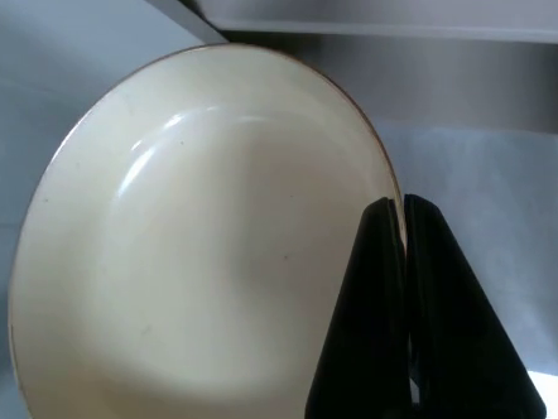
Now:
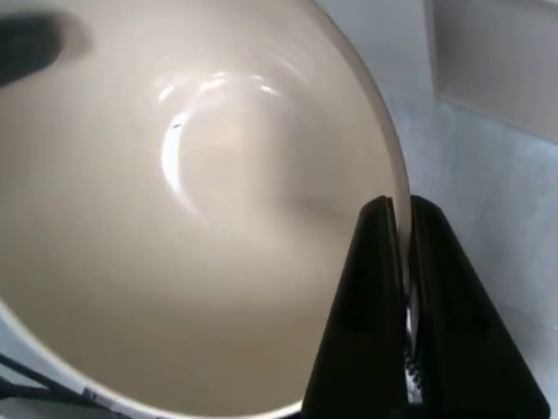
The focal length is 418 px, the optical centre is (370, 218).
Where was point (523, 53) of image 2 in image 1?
[380, 57]
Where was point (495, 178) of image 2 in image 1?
[405, 169]
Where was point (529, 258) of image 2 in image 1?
[455, 231]
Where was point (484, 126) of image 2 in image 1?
[382, 126]
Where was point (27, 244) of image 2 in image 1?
out of view
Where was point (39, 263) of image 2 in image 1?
out of view
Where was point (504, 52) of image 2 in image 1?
[364, 61]
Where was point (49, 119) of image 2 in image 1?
out of view
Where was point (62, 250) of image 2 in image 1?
out of view
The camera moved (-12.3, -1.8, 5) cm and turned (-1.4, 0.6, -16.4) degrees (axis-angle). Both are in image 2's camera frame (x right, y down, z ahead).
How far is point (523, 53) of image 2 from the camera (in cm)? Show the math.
Same point in image 1: (380, 57)
Lens distortion: small
Without the rotation = (380, 57) rotated by (1.4, -0.6, 16.4) degrees = (423, 54)
Parallax in x = 423 - 523 = -100 px
Pixels from centre = 423 - 370 = 53 px
Depth = (focal length × move right - pixels from centre × move ahead) / parallax = (418 × (-12.3) - 53 × 5) / (-100) = (-5141.4 - 265) / (-100) = -5406.4 / (-100) = 54.1 cm
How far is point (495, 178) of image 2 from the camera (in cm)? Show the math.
Same point in image 1: (405, 169)
Lens distortion: small
Without the rotation = (405, 169) rotated by (1.4, -0.6, 16.4) degrees = (415, 170)
Parallax in x = 415 - 495 = -80 px
Pixels from centre = 415 - 370 = 45 px
Depth = (focal length × move right - pixels from centre × move ahead) / parallax = (418 × (-12.3) - 45 × 5) / (-80) = (-5141.4 - 225) / (-80) = -5366.4 / (-80) = 67.1 cm
